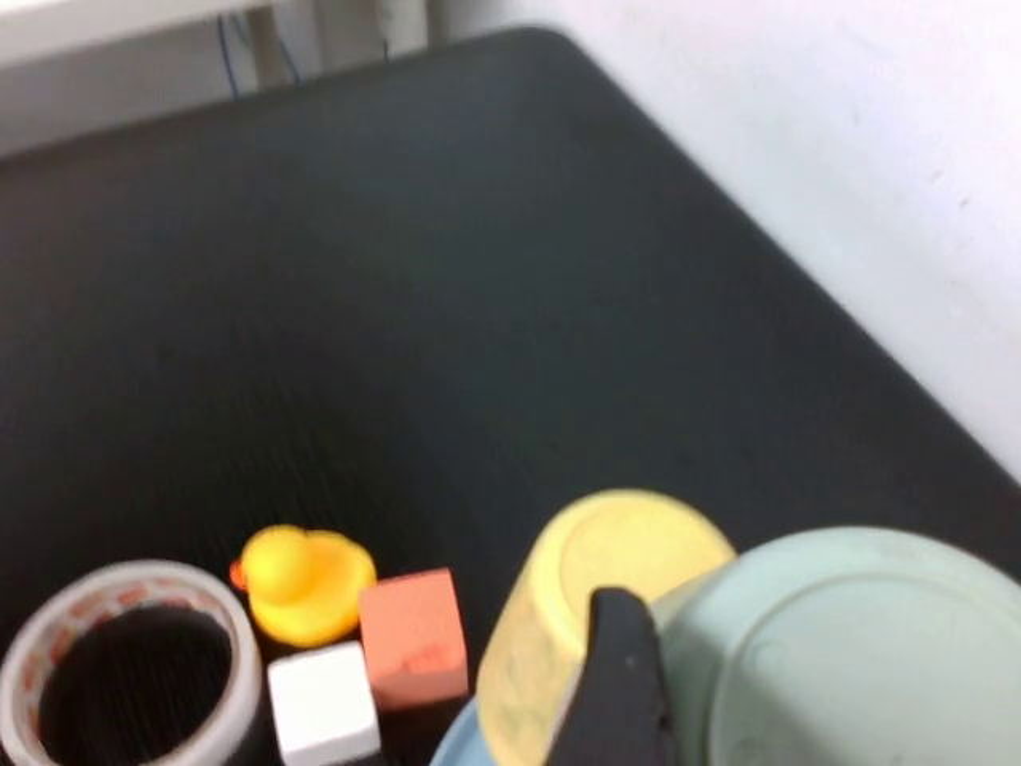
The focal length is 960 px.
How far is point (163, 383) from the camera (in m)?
0.502
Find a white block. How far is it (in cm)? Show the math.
Pixel: (324, 710)
Edges: (274, 717), (371, 697)
Apparent size = √((371 - 274)² + (717 - 697)²) = 99 px
Actual size ≈ 3.6 cm
Depth = focal length × actual size / apparent size = 960 × 3.6 / 99 = 34.9 cm
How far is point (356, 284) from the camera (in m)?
0.550
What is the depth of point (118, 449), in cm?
47.5
